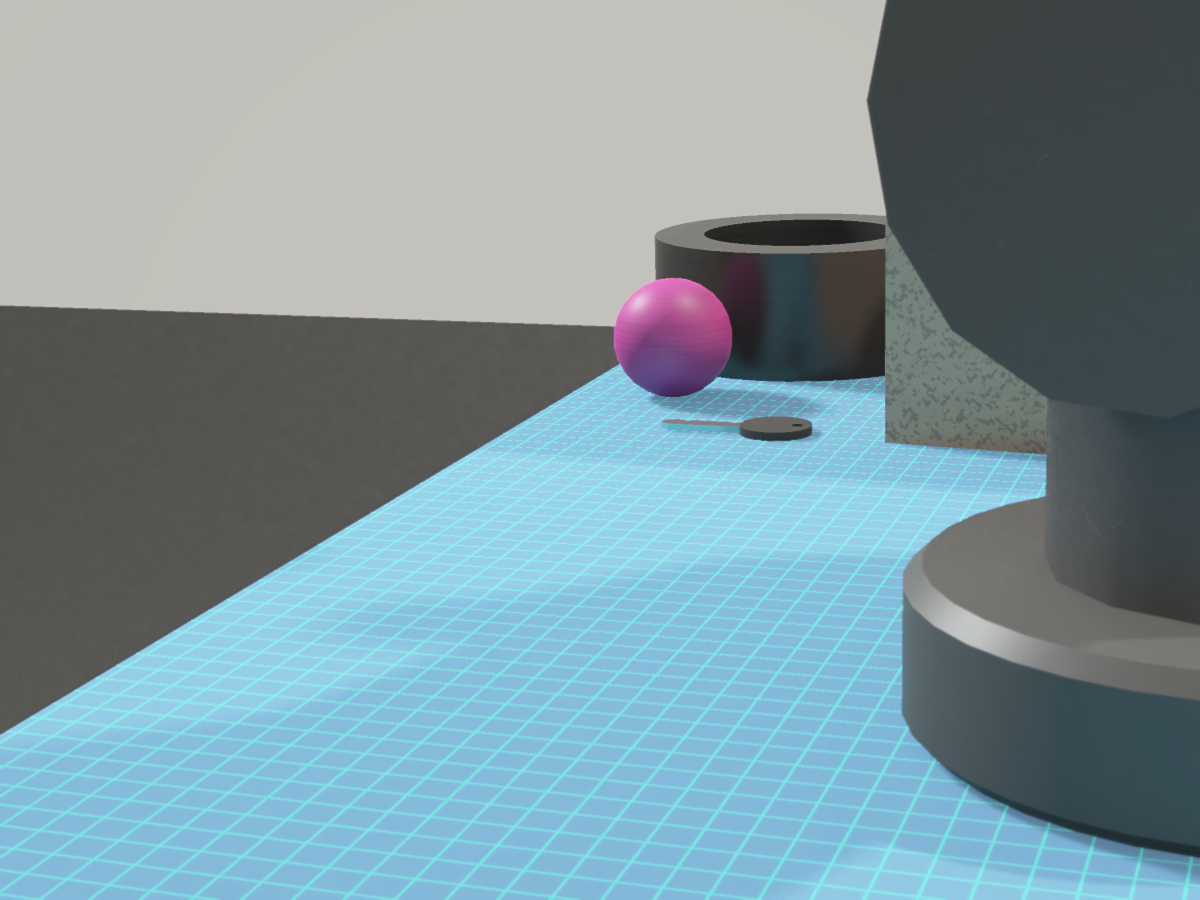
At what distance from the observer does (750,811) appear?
1.309ft

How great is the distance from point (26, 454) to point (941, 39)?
4.216 meters

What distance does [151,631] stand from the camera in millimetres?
3229

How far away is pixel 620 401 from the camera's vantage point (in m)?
0.758

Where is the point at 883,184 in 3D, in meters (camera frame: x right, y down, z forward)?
(0.054, -0.050, 0.398)

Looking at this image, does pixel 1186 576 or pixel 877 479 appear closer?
pixel 1186 576

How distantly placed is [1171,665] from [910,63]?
4.68 inches

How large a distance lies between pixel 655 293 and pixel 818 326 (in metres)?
0.069

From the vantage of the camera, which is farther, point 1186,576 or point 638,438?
point 638,438

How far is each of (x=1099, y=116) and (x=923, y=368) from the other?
12.28 inches

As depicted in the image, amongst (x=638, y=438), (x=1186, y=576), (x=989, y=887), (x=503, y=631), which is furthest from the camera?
(x=638, y=438)

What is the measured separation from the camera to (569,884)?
14.58 inches

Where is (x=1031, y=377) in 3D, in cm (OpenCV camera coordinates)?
(7.9, -1.3, 38.4)

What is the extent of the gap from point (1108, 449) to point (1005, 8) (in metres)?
0.085

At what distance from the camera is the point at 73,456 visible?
437.6 centimetres

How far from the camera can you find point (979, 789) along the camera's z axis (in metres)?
0.402

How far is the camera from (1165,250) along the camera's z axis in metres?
0.360

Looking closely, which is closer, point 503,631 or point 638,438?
point 503,631

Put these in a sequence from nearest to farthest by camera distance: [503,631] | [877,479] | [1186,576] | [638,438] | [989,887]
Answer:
1. [989,887]
2. [1186,576]
3. [503,631]
4. [877,479]
5. [638,438]

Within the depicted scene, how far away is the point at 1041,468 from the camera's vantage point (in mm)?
647

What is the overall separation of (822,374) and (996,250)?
1.307 ft

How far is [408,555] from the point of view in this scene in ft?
1.882

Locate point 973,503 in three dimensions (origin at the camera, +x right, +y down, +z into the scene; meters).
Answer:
(0.108, 0.015, 0.609)
